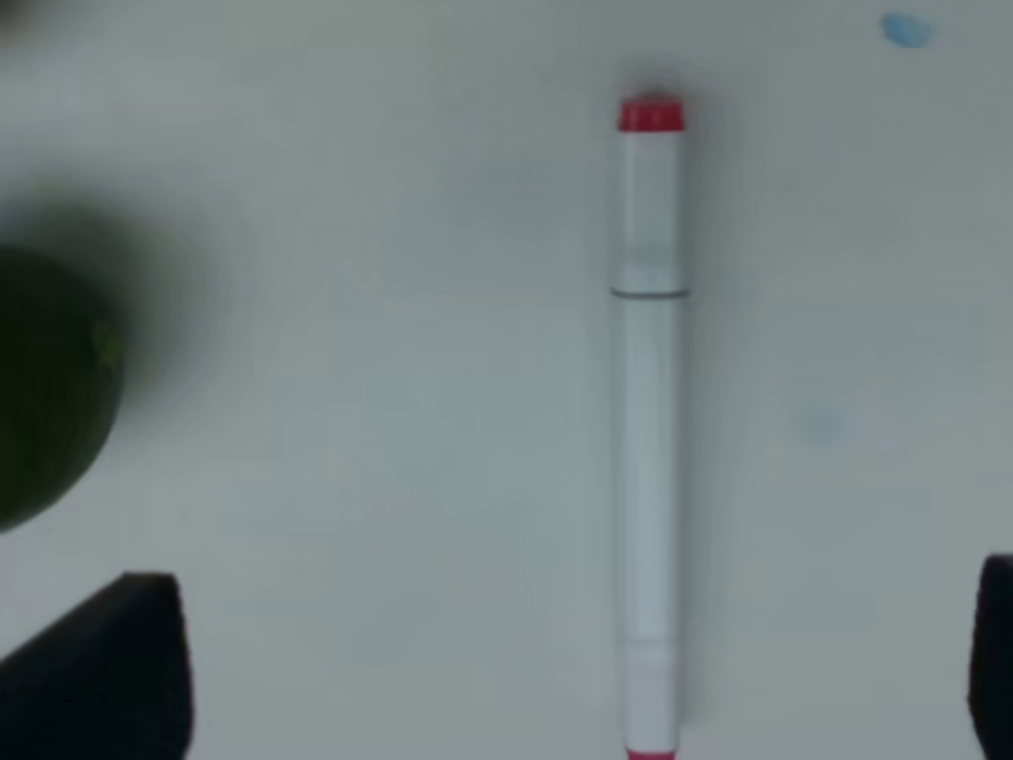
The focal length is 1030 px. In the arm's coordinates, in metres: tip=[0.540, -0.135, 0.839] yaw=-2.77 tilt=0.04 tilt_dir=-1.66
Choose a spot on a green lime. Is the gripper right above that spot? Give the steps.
Green lime: pixel (43, 384)
Spot straight below the gripper: (557, 324)
Offset right in the picture ≈ -0.094 m
Offset up in the picture ≈ 0.001 m
Picture right, in the arm's axes = (cos(yaw), sin(yaw)) = (cos(-2.77), sin(-2.77)) = (-0.932, -0.363)
Picture up, in the arm's axes = (-sin(yaw), cos(yaw)) = (0.363, -0.932)
Move = offset right × picture right + offset up × picture up = -0.094 × (-0.932, -0.363) + 0.001 × (0.363, -0.932) = (0.088, 0.033) m
Target = tip + move = (0.540, -0.135) + (0.088, 0.033) = (0.628, -0.102) m
Length of the move = √(0.088² + 0.033²) = 0.094 m
Lined up (within 0.02 m)? 0.094 ≥ 0.02, so no
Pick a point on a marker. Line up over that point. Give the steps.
Marker: pixel (651, 418)
Spot straight below the gripper: (557, 324)
Offset right in the picture ≈ 0.018 m
Offset up in the picture ≈ -0.017 m
Picture right, in the arm's axes = (cos(yaw), sin(yaw)) = (cos(-2.77), sin(-2.77)) = (-0.932, -0.363)
Picture up, in the arm's axes = (-sin(yaw), cos(yaw)) = (0.363, -0.932)
Move = offset right × picture right + offset up × picture up = 0.018 × (-0.932, -0.363) + (-0.017) × (0.363, -0.932) = (-0.023, 0.009) m
Target = tip + move = (0.540, -0.135) + (-0.023, 0.009) = (0.517, -0.126) m
Length of the move = √((-0.023)² + 0.009²) = 0.025 m
Lined up before the move (within 0.02 m)? 0.025 ≥ 0.02, so no
